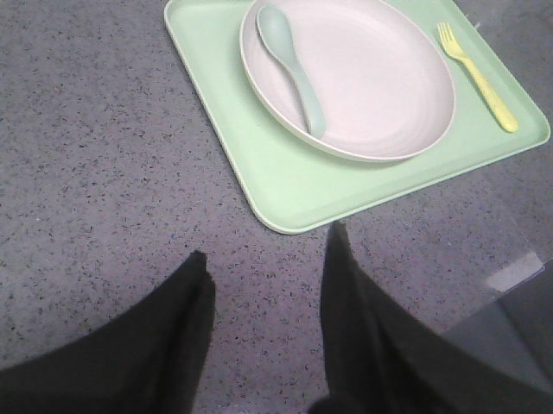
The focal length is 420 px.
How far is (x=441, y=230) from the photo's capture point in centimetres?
38.7

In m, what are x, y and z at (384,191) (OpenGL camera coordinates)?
(0.097, -0.004, -0.384)

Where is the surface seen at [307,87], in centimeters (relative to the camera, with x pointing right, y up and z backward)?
(2.8, 9.5, -40.0)

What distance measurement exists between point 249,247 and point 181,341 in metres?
0.237

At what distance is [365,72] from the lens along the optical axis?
1.484 feet

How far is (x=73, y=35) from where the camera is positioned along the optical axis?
375mm

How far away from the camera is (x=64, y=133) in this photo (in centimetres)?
32.9

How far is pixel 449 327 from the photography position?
34.4cm

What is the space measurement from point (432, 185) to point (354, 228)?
0.103 meters

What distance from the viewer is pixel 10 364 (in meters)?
0.249

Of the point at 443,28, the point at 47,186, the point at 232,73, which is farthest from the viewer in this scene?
the point at 443,28

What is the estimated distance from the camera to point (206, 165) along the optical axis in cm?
35.0

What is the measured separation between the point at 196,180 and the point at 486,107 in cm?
34.6

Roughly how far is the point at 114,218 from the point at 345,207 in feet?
0.608

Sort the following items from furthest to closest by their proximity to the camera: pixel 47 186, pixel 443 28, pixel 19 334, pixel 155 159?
1. pixel 443 28
2. pixel 155 159
3. pixel 47 186
4. pixel 19 334

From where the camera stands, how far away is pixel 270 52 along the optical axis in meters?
0.419

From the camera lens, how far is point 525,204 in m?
0.432

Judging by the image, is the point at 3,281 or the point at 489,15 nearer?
the point at 3,281

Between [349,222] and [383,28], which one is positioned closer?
[349,222]

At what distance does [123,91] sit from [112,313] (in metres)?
0.185

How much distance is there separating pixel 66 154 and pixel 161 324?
0.280 meters

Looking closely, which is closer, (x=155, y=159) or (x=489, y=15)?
(x=155, y=159)

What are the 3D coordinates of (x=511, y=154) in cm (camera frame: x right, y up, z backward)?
(24.5, 3.5, -44.7)
